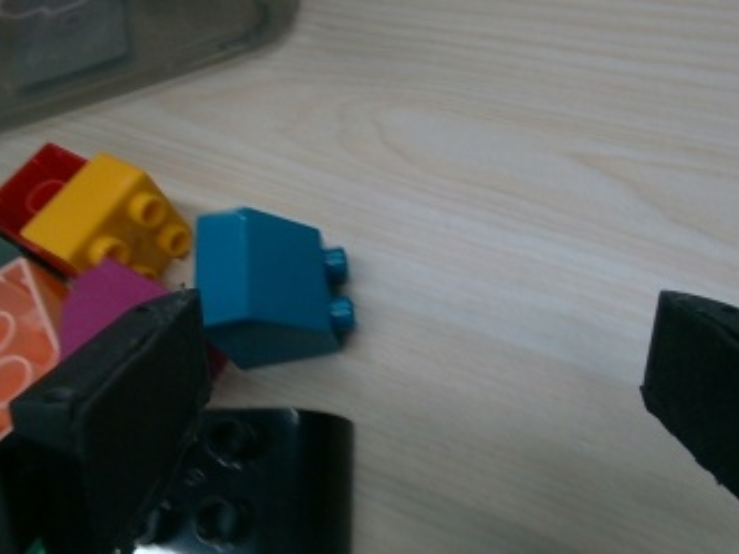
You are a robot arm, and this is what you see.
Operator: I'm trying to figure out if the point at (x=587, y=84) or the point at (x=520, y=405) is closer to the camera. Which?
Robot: The point at (x=520, y=405)
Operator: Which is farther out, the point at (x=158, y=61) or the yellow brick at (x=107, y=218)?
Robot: The point at (x=158, y=61)
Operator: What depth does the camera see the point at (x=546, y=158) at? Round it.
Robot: About 16 centimetres
